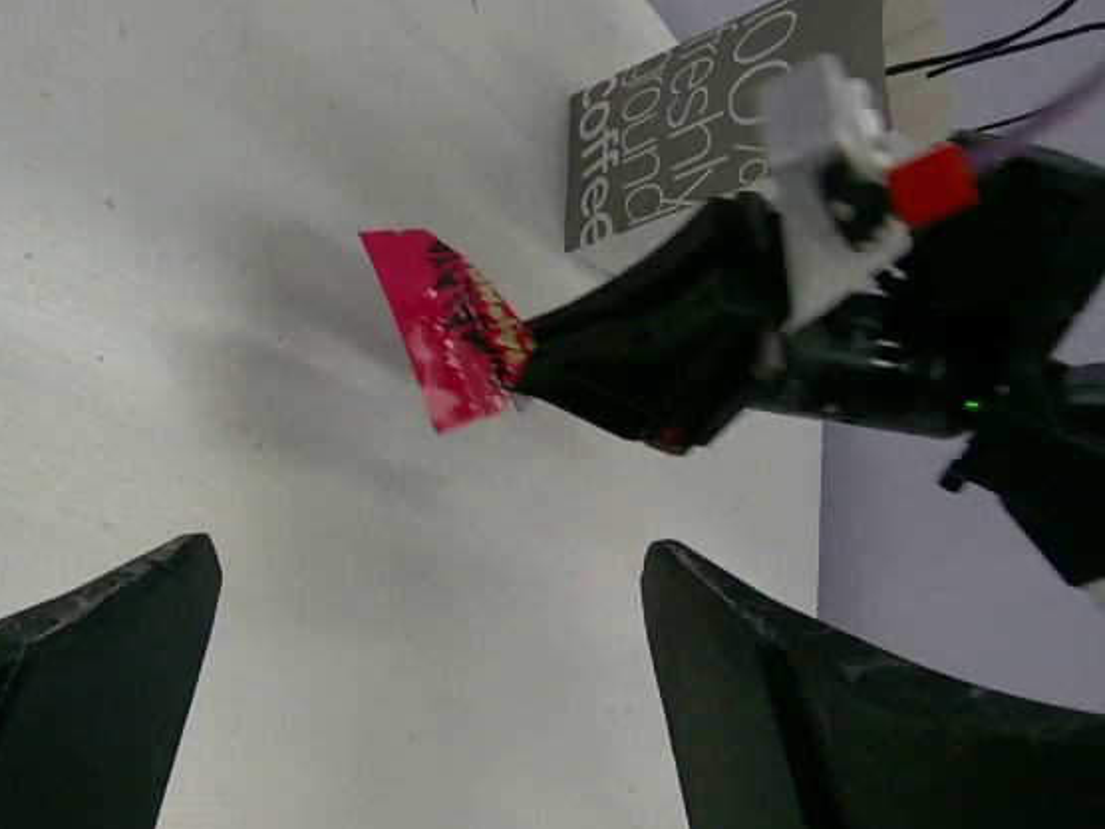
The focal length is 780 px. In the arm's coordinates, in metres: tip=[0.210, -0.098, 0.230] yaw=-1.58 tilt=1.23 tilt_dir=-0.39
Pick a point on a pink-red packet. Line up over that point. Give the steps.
Pink-red packet: at (472, 348)
Spot straight below the gripper: (35, 580)
Gap right in the picture ~ 0.121 m
Gap up in the picture ~ 0.095 m
Picture right, in the arm's axes = (cos(yaw), sin(yaw)) = (cos(-1.58), sin(-1.58)) = (-0.009, -1.000)
Picture up, in the arm's axes = (-sin(yaw), cos(yaw)) = (1.000, -0.009)
Move = gap right * picture right + gap up * picture up = 0.121 * (-0.009, -1.000) + 0.095 * (1.000, -0.009) = (0.094, -0.122) m
New position = tip + move = (0.210, -0.098) + (0.094, -0.122) = (0.304, -0.220) m
Length of the move = sqrt(0.094**2 + (-0.122)**2) = 0.154 m
Already lined up (within 0.02 m)? 0.154 >= 0.02, so no
